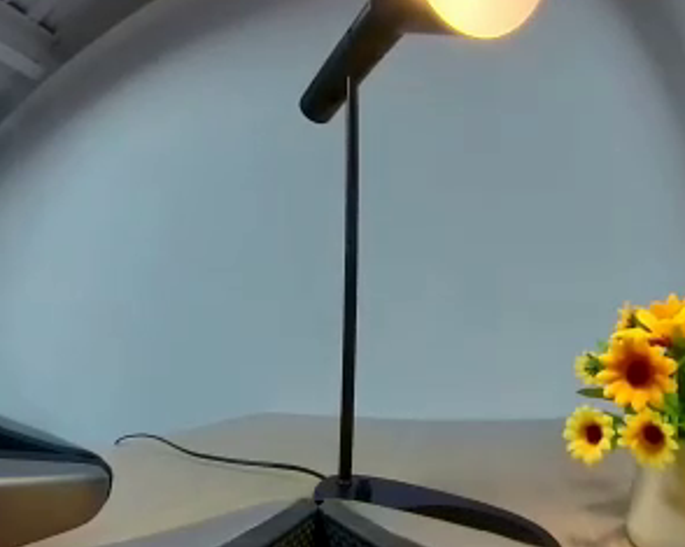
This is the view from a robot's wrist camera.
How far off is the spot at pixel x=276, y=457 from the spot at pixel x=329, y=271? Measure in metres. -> Approximately 0.553 metres.
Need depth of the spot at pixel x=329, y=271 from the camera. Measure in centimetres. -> 90.6 centimetres from the camera.
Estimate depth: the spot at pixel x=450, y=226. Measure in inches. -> Its depth is about 32.3 inches.
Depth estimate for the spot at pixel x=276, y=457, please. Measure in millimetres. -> Looks like 413 millimetres.
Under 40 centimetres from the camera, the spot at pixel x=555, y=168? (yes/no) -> No.
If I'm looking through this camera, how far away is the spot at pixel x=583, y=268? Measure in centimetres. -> About 70.8 centimetres.
